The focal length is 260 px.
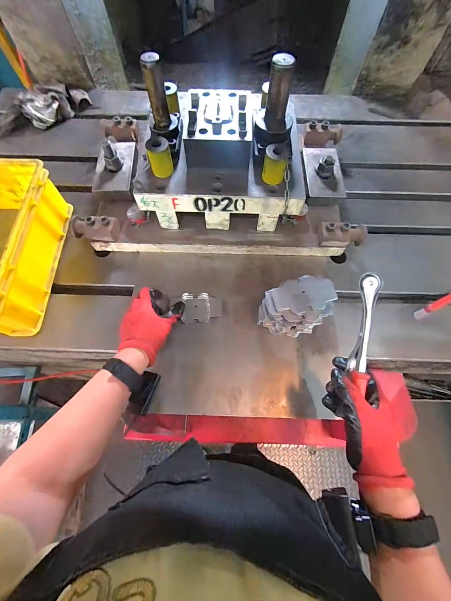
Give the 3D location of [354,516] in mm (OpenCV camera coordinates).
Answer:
(148, 247, 298)

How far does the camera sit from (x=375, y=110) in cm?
98.1

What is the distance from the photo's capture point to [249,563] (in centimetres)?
19.3

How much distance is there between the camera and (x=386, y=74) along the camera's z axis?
937 millimetres

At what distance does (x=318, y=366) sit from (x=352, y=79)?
3.719 feet

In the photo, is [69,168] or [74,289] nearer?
[74,289]

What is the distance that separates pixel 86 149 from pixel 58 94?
283mm

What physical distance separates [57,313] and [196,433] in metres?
0.391

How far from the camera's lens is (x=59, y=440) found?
314 mm

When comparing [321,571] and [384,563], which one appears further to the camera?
[384,563]

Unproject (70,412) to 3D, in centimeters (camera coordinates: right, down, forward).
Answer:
(-19.9, 14.5, 33.5)

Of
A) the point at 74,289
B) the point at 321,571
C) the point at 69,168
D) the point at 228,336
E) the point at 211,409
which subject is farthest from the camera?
the point at 69,168

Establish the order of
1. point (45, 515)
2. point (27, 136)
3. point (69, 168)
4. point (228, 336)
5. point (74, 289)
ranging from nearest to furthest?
1. point (45, 515)
2. point (228, 336)
3. point (74, 289)
4. point (69, 168)
5. point (27, 136)

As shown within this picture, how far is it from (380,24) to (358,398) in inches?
46.08

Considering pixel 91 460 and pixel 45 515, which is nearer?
pixel 45 515

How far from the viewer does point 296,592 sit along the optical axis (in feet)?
0.588

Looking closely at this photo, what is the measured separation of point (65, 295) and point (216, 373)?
367 millimetres

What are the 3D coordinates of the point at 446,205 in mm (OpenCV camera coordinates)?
(633, -273, 746)

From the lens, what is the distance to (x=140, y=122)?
28.64 inches

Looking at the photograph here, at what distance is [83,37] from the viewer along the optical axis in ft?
2.830

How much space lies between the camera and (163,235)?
1.942 feet

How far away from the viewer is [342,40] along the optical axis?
1.139 m

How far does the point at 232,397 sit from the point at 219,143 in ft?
1.560
